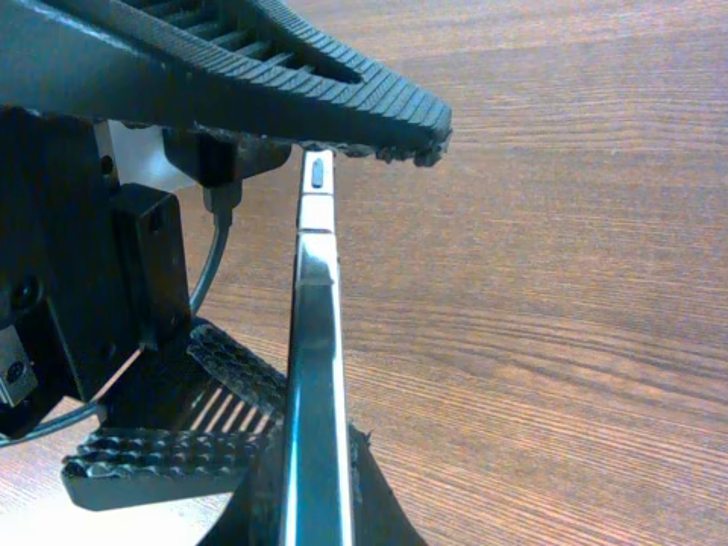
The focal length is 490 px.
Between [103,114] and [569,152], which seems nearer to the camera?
[103,114]

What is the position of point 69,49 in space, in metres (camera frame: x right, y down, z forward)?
(-0.038, -0.029, 0.060)

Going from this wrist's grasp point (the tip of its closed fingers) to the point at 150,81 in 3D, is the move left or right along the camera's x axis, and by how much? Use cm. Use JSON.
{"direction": "left", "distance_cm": 2.0}

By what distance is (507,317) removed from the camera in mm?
309

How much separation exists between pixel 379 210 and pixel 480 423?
6.80 inches

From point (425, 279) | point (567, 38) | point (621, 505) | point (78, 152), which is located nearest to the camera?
point (78, 152)

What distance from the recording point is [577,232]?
1.053 ft

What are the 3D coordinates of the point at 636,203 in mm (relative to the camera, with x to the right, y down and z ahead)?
(167, -43, 317)

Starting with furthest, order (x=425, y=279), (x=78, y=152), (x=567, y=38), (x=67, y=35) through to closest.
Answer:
1. (x=567, y=38)
2. (x=425, y=279)
3. (x=78, y=152)
4. (x=67, y=35)

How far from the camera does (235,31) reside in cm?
8.8

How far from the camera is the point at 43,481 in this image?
1.182 ft

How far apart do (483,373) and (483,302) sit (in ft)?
0.152

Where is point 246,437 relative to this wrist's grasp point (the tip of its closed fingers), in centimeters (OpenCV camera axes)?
(-2.5, 1.1, 4.1)

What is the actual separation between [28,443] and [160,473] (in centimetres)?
35.4

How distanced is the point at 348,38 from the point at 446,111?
1.541 ft

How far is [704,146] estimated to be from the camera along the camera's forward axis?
322 millimetres

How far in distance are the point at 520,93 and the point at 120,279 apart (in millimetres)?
349

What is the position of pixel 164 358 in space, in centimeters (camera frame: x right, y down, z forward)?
(-6.4, 2.7, 15.3)

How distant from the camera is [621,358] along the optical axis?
0.913 feet

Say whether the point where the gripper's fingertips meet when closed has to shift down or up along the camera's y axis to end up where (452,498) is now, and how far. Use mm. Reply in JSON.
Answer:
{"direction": "down", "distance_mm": 87}

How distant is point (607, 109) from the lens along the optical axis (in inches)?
14.07

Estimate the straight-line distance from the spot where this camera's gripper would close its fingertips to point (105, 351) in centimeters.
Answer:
7.7

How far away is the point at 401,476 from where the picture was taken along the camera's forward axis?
28.4 centimetres

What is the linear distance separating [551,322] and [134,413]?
0.785 ft

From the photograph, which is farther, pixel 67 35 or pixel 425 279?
pixel 425 279

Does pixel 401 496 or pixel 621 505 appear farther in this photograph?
pixel 401 496

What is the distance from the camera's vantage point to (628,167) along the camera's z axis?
0.331 m
